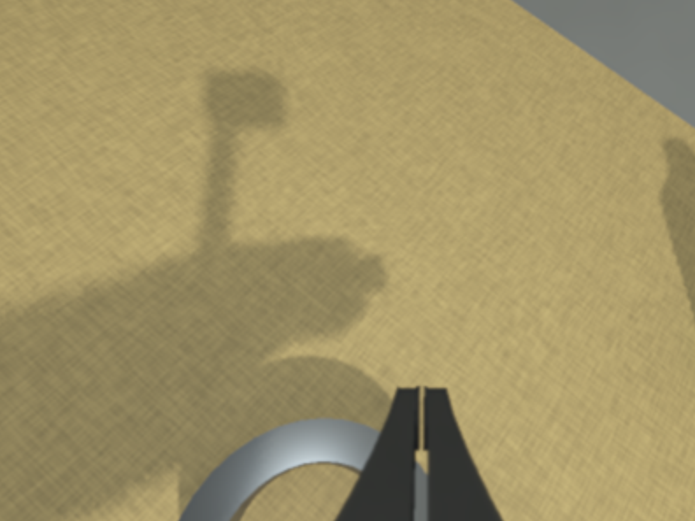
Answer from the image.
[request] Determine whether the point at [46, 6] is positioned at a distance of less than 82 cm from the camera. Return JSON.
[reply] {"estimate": true}
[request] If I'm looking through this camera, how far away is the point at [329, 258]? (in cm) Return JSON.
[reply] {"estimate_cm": 28.2}
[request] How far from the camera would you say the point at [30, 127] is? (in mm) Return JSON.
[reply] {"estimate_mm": 305}
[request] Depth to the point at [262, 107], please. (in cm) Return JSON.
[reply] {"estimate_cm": 32.8}
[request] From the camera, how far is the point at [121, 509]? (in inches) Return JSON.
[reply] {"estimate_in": 8.7}
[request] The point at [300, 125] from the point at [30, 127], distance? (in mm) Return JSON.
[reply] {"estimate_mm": 160}
